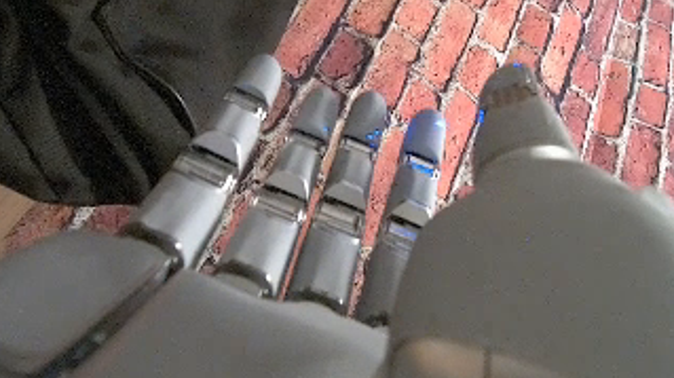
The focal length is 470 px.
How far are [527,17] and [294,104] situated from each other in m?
0.494

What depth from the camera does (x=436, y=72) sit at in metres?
0.762

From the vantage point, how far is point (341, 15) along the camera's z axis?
74.8cm

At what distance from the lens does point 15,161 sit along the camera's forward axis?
216 mm

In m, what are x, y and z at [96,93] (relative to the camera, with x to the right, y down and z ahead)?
(-0.110, -0.040, 0.222)

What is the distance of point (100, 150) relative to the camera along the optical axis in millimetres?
245

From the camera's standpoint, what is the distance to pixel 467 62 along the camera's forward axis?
2.595 feet

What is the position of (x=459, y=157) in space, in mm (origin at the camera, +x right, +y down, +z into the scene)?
(194, -46, 731)

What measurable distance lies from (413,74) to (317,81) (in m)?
0.159

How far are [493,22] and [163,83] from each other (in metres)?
0.735

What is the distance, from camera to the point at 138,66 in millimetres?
231

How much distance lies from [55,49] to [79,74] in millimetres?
13

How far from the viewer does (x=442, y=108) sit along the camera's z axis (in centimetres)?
74.4

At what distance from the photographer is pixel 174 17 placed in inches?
10.39

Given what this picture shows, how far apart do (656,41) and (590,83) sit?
0.248 metres

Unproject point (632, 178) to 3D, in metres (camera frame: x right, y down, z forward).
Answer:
(0.519, -0.017, 0.798)

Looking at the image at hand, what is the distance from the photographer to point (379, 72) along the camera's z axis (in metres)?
0.726

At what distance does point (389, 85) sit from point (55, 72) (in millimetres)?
562
